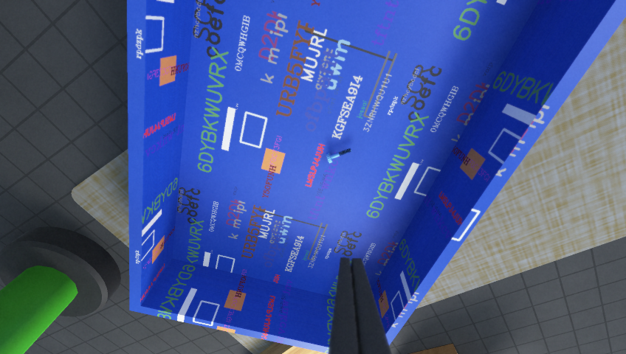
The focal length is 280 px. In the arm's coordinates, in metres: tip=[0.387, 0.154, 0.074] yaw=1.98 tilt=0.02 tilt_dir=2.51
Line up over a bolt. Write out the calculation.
Bolt: pixel (336, 155)
Going straight down, the gripper lands at: (337, 158)
Gap right in the picture ≈ -0.001 m
Gap up in the picture ≈ 0.004 m
Picture right, in the arm's axes = (cos(yaw), sin(yaw)) = (cos(1.98), sin(1.98)) = (-0.398, 0.917)
Picture up, in the arm's axes = (-sin(yaw), cos(yaw)) = (-0.917, -0.398)
Move = gap right · picture right + gap up · picture up = -0.001 · (-0.398, 0.917) + 0.004 · (-0.917, -0.398) = (-0.003, -0.003) m
New position = tip + move = (0.387, 0.154) + (-0.003, -0.003) = (0.384, 0.151) m
Distance to move = √((-0.003)² + (-0.003)²) = 0.004 m
Lined up before moving (within 0.02 m)? 0.004 < 0.02, so yes
